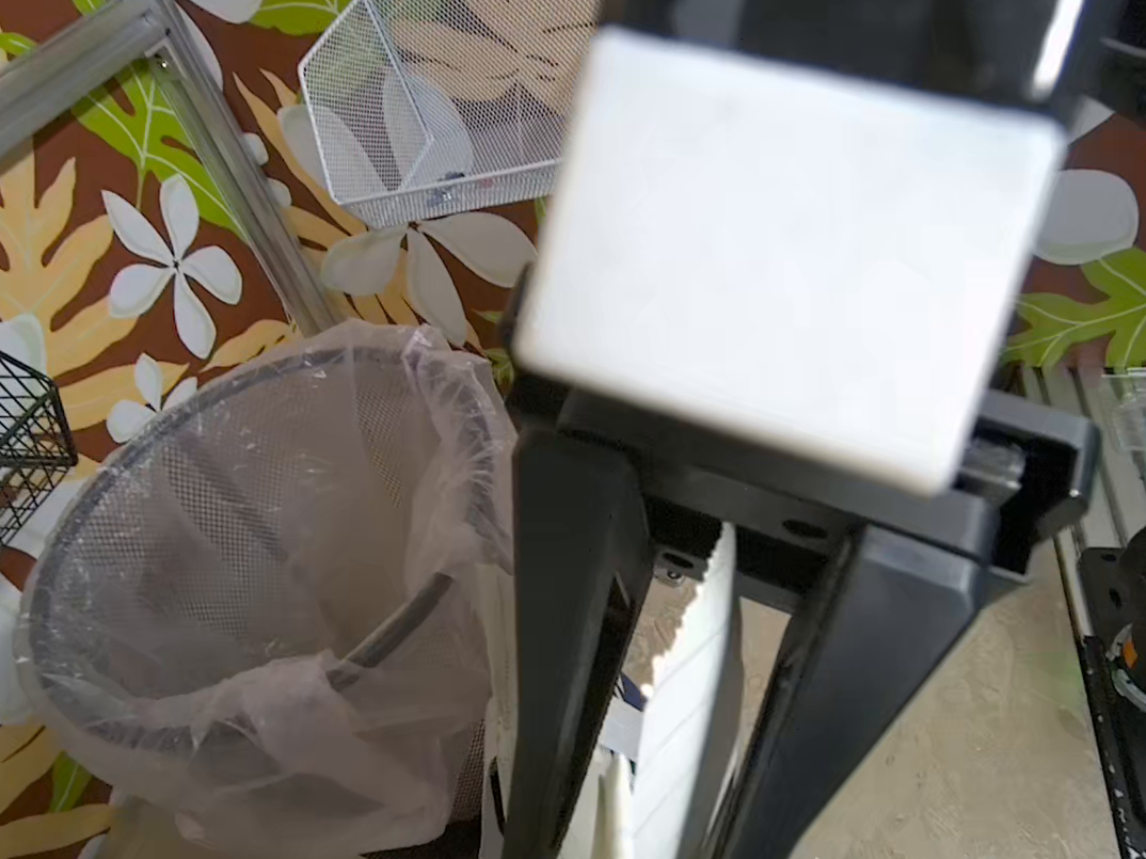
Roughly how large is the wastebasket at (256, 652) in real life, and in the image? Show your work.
Physical size ~ 25.9 cm
Opposite edges: (232, 849), (295, 345)
Size in pixels = sqrt((295 - 232)**2 + (849 - 345)**2) = 508 px
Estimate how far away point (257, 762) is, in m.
0.296
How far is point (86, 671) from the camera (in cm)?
32.9
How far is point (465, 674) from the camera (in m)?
0.321
